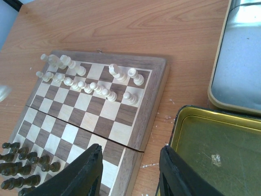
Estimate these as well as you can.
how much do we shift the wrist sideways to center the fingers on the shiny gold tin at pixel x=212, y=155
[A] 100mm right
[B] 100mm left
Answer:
A
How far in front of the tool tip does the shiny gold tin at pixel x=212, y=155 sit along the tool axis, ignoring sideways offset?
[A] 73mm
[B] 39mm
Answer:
A
